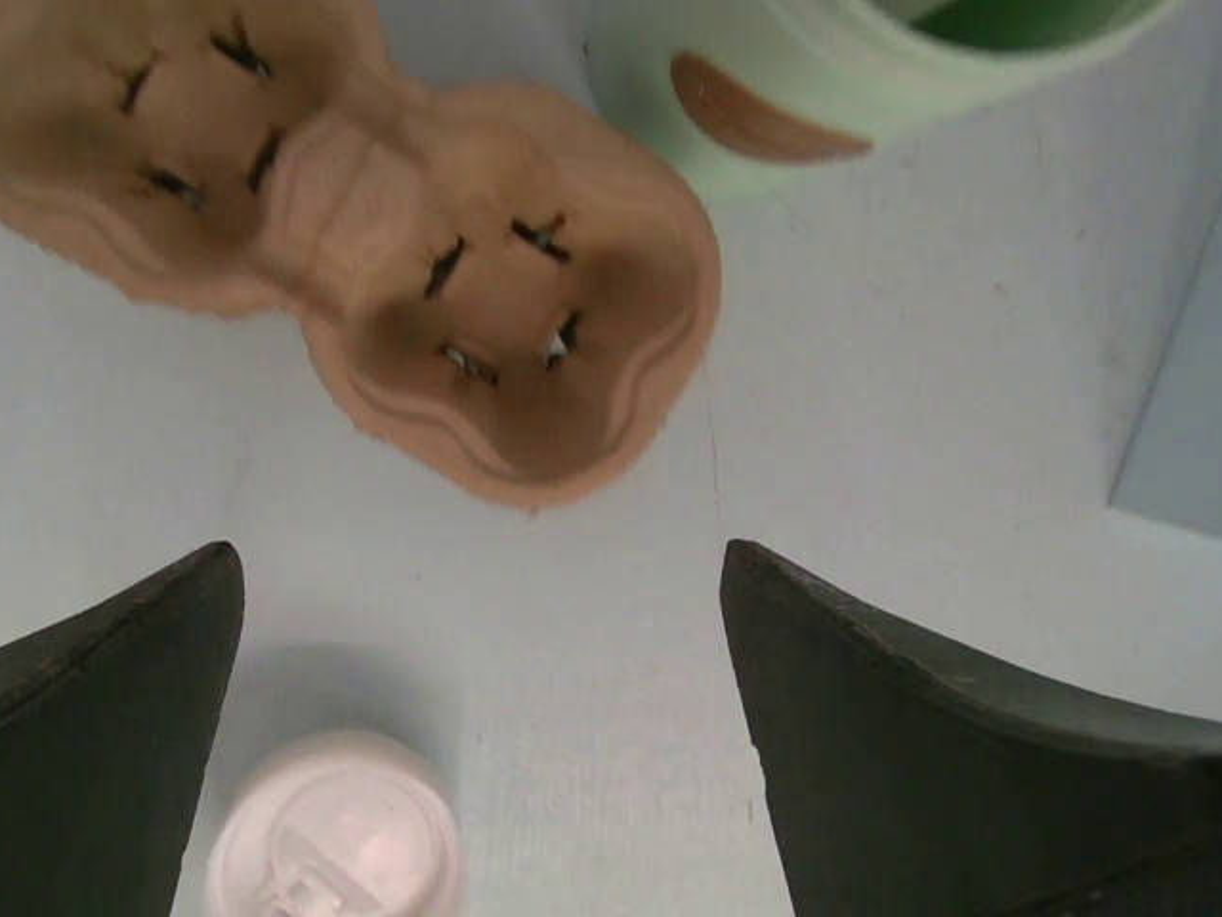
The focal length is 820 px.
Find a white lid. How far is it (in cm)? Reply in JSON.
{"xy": [335, 849], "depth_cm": 30.5}
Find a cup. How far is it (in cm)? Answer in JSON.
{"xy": [762, 86], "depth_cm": 19.7}
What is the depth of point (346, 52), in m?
0.220
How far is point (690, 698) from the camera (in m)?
0.336
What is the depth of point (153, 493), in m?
0.309
